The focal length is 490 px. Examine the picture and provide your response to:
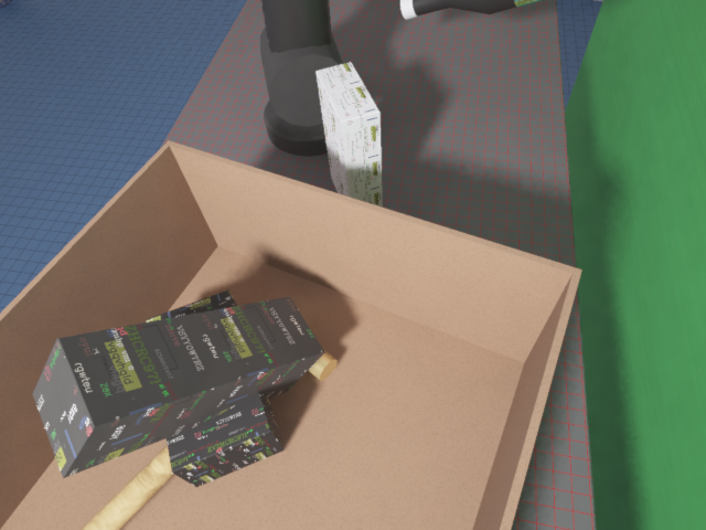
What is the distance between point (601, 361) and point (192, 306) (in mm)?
723

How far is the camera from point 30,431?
44.5 centimetres

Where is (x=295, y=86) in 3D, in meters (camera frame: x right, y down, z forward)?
(-0.074, -0.227, 0.623)

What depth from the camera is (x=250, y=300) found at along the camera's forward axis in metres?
0.574

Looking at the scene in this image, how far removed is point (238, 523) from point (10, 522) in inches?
8.55

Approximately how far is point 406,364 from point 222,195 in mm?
264

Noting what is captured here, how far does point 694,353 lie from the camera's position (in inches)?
22.78

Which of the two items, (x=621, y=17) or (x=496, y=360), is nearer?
(x=496, y=360)

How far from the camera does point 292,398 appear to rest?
50.3 centimetres

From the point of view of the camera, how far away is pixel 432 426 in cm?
47.7

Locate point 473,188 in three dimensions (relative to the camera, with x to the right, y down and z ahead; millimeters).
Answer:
(161, -102, 654)

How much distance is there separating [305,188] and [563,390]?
32.3cm

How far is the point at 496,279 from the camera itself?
41.9 centimetres

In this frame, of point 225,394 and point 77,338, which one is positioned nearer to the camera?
point 77,338

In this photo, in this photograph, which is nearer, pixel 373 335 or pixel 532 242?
pixel 373 335

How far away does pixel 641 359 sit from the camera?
28.20 inches

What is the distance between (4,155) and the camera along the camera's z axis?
204.2cm

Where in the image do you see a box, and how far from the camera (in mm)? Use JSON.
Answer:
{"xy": [351, 134], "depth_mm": 509}
